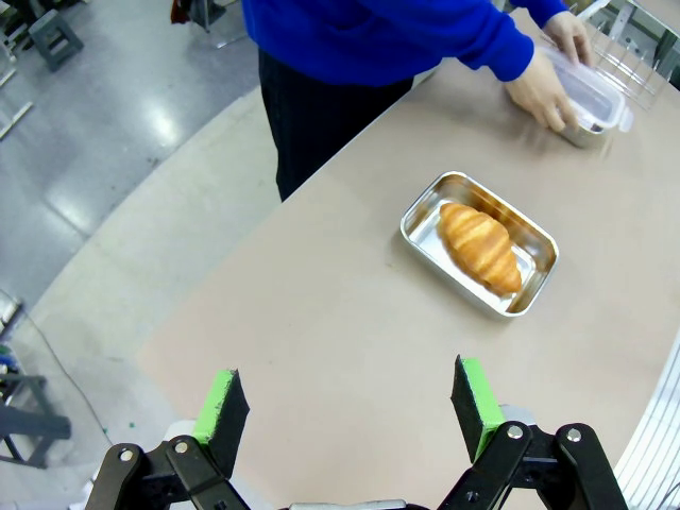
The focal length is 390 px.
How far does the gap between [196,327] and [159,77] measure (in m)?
2.125

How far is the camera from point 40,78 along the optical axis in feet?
7.161

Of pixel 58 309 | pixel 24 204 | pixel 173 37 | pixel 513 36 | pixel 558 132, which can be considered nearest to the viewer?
pixel 513 36

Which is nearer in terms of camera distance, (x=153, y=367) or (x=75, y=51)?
(x=153, y=367)

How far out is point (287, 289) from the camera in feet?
1.589

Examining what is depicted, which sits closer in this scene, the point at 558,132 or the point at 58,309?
the point at 558,132

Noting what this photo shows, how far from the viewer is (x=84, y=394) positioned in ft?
4.298

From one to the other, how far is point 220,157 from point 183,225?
37.0 cm

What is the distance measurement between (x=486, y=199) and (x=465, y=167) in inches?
3.71

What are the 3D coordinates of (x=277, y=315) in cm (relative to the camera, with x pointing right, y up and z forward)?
(-7.8, -6.7, 47.2)

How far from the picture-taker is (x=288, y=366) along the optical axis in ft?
1.470

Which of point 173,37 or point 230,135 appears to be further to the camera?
point 173,37

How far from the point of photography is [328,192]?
0.534 metres

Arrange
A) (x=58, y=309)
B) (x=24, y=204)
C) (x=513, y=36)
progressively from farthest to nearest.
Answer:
(x=24, y=204), (x=58, y=309), (x=513, y=36)

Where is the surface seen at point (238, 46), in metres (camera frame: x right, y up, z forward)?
(-0.613, 1.288, 2.016)

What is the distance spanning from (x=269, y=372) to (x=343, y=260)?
0.169 meters

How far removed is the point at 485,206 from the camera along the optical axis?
484 millimetres

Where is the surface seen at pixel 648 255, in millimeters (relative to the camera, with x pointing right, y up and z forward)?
(497, 9, 482)

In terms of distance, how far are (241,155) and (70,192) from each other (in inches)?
39.33

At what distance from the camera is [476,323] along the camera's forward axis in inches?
18.04

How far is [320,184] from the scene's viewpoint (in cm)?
54.1

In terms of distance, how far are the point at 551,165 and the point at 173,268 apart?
1.421m

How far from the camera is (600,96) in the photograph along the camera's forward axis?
1.745ft
